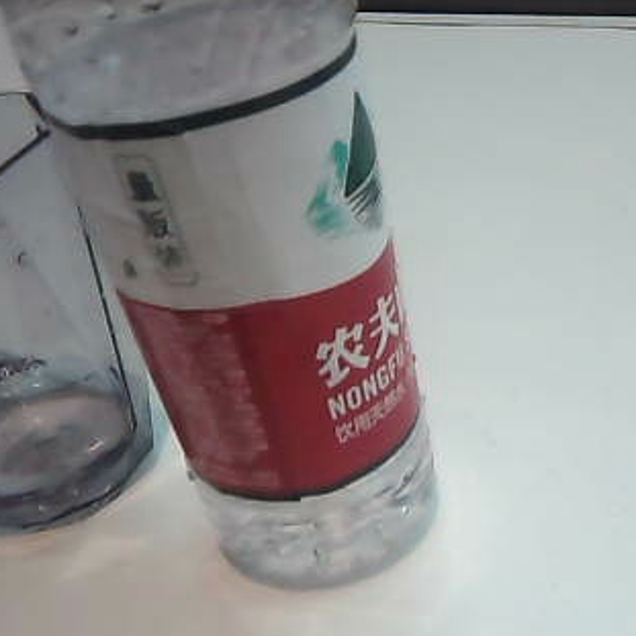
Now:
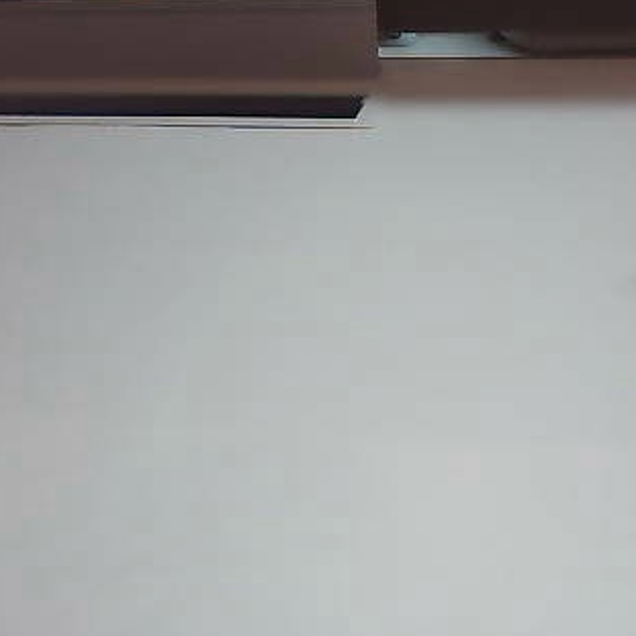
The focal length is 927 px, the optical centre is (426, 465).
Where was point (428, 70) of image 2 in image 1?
out of view
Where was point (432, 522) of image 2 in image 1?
out of view
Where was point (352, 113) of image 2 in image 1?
out of view
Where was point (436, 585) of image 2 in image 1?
out of view
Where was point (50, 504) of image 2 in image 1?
[570, 526]
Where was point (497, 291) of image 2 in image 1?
out of view
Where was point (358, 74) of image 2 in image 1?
out of view
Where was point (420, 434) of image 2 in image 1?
out of view
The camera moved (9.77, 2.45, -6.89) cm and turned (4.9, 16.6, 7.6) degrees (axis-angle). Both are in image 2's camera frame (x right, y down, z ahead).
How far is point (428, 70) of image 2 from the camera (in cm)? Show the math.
In image 1: out of view, so can't triangulate
Depth ≈ 69.7 cm
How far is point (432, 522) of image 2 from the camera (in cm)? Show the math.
In image 1: out of view, so can't triangulate
Depth ≈ 30.2 cm
